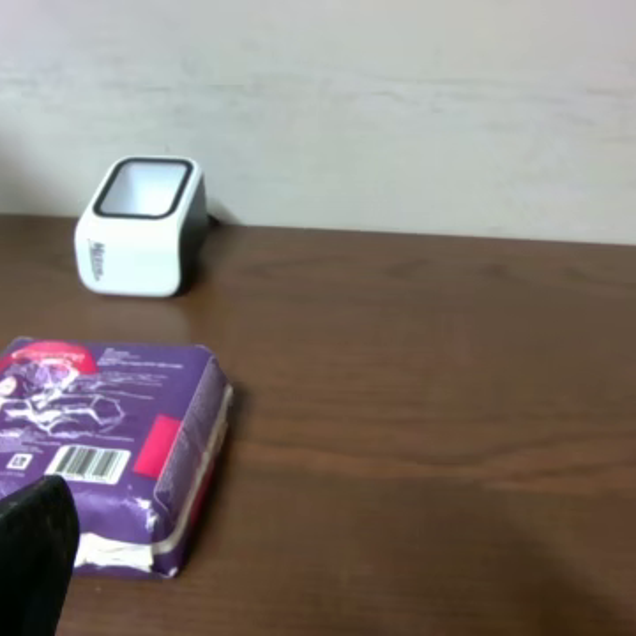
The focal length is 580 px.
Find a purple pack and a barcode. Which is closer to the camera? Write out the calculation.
Purple pack: at (99, 414), depth: about 26.7 cm
Barcode: at (90, 465), depth: about 24.1 cm
Depths: 24.1 < 26.7
Answer: barcode
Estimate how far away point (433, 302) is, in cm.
47.6
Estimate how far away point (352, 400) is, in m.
0.37
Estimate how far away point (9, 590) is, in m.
0.07
